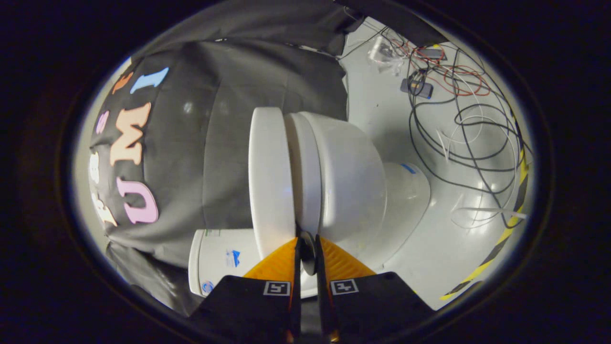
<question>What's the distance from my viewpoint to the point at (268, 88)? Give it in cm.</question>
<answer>62.8 centimetres</answer>
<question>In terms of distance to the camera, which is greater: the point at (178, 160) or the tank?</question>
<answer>The point at (178, 160)</answer>
